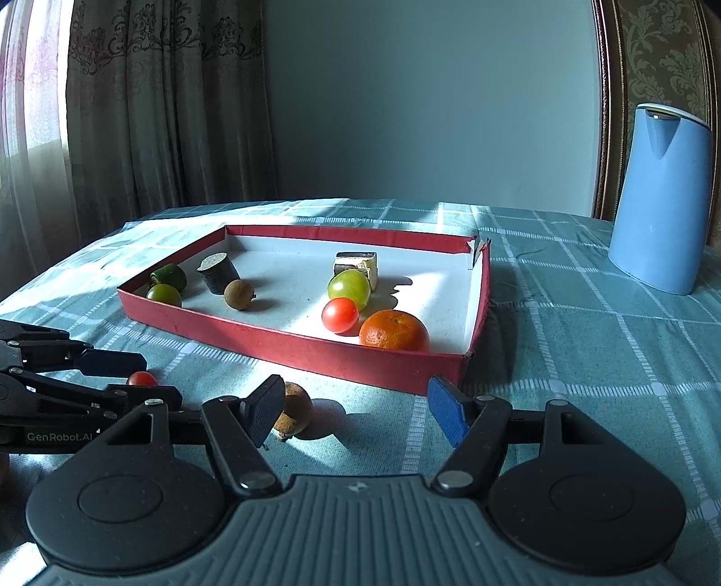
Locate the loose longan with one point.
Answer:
(293,413)

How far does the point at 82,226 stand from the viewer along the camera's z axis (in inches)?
27.76

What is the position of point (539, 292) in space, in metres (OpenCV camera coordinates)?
(0.175, -0.007, 0.290)

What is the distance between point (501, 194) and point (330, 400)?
3.268 ft

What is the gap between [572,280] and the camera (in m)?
0.316

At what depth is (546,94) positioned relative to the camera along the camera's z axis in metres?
0.744

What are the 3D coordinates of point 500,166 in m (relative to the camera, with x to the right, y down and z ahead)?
(0.450, -0.419, 0.932)

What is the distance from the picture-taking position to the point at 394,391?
199 millimetres

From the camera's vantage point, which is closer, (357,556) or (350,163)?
(357,556)

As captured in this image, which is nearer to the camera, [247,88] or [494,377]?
[494,377]

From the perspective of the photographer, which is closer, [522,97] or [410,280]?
[410,280]

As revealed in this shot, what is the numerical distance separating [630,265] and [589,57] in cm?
78.6

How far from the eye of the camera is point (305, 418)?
0.168 metres

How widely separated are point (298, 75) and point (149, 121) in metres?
0.612

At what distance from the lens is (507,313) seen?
26.2 centimetres

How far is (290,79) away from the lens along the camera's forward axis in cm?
110.9

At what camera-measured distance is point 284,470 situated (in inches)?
5.99

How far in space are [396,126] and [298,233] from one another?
84.7 cm
